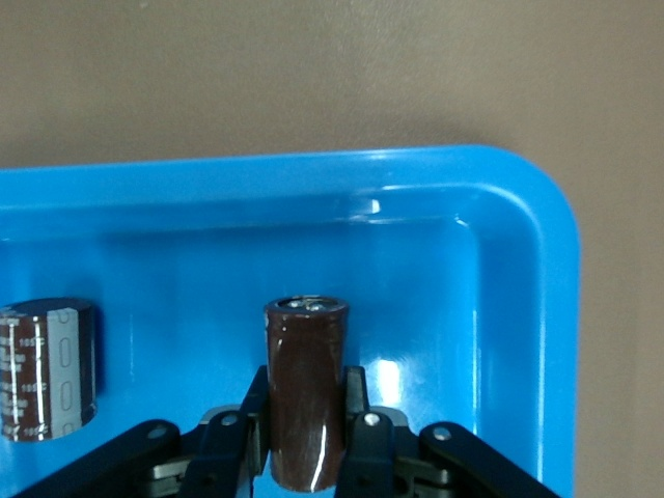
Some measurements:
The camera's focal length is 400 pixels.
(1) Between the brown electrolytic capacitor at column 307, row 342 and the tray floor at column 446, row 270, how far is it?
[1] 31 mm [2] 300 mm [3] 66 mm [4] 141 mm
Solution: [3] 66 mm
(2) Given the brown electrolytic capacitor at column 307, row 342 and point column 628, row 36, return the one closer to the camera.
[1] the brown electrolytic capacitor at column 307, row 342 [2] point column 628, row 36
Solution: [1] the brown electrolytic capacitor at column 307, row 342
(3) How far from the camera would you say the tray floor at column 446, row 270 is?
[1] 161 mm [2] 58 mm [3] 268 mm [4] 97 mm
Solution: [1] 161 mm
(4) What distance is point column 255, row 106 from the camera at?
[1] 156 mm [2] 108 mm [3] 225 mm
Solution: [1] 156 mm
